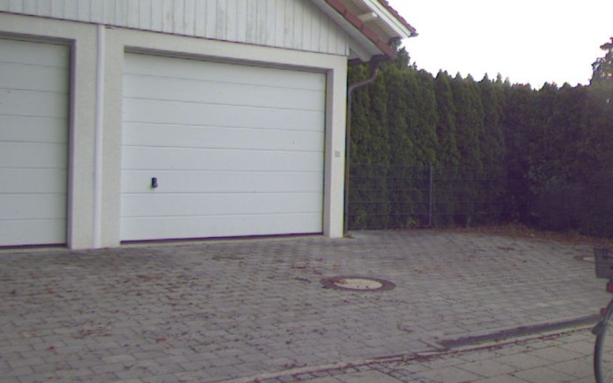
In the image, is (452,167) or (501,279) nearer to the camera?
(501,279)

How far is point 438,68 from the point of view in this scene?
1409 cm

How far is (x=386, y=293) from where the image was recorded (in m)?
7.54

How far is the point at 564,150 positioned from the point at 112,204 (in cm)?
807

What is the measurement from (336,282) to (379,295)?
0.70m

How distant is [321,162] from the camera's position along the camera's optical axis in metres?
11.2

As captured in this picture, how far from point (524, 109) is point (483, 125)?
934 mm

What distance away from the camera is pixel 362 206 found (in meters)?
12.9

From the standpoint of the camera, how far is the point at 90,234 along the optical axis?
9521 millimetres

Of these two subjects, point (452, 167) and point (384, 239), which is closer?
point (384, 239)

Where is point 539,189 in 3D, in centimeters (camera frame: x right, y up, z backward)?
(431, 4, -1404)

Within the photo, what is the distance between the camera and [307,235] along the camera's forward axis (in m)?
11.0

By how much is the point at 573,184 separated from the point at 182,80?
23.6 ft

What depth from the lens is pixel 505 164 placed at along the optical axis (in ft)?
48.5

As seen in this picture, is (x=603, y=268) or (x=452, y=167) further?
(x=452, y=167)

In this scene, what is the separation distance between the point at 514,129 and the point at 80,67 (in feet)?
27.6

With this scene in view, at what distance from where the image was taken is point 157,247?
31.5ft

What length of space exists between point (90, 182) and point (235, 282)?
2637mm

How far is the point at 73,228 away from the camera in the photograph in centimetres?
943

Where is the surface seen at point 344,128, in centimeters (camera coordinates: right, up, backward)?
(63, 99, -1272)

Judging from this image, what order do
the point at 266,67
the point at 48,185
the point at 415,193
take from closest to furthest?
the point at 48,185 < the point at 266,67 < the point at 415,193

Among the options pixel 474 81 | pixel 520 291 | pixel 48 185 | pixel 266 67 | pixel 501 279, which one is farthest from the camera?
pixel 474 81

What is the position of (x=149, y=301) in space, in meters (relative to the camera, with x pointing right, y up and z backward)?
(-1.27, -0.88, -6.92)
